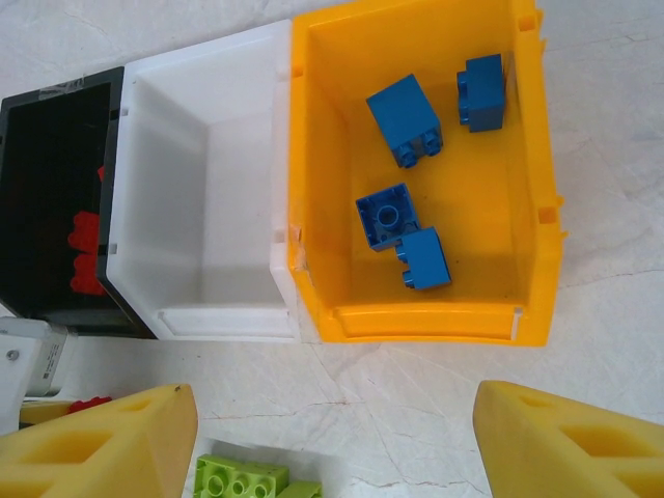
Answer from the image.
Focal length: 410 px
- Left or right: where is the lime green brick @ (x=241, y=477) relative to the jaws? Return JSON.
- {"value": "left"}
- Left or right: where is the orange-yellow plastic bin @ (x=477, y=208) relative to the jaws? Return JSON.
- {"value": "right"}
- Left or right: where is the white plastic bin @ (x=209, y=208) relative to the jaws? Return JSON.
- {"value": "left"}
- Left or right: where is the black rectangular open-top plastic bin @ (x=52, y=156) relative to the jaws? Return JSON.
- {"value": "left"}
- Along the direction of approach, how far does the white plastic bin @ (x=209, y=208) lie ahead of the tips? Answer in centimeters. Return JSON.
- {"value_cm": 22.8}
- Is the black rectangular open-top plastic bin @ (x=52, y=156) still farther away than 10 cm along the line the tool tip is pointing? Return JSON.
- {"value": true}
